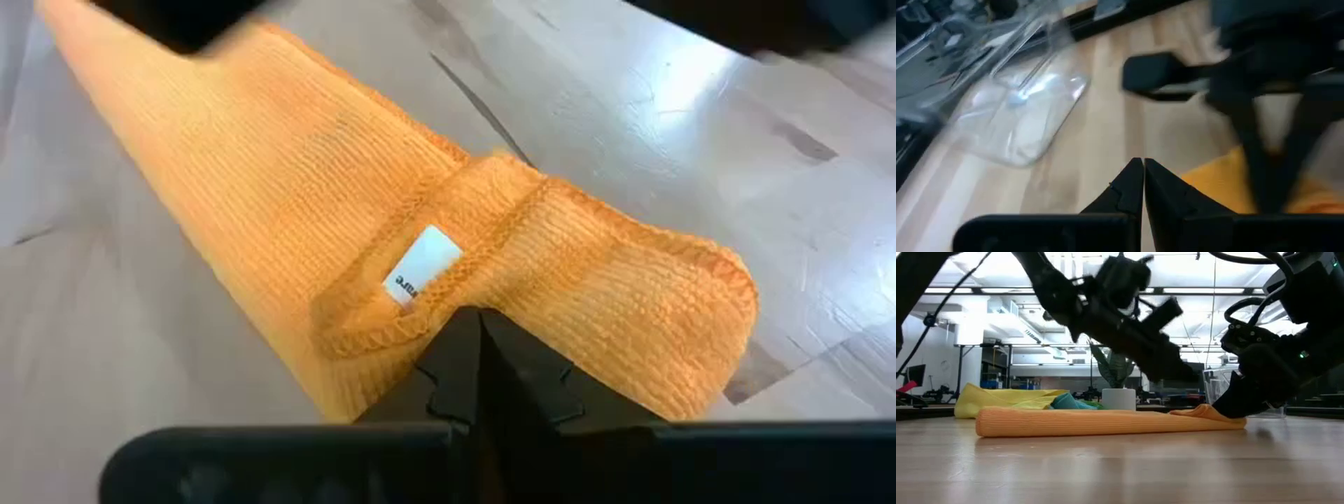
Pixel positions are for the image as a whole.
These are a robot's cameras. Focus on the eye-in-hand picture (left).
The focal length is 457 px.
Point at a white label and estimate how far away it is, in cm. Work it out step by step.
Pixel: (422, 264)
Endpoints: (390, 295), (448, 237)
Apparent size = √((448 − 390)² + (295 − 237)²) = 82 px
Physical size ≈ 2.2 cm
Depth = focal length × physical size ÷ apparent size = 457 × 2.2 ÷ 82 = 12.3 cm
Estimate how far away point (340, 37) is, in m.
0.199
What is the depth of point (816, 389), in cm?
9.9
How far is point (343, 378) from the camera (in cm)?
10.5
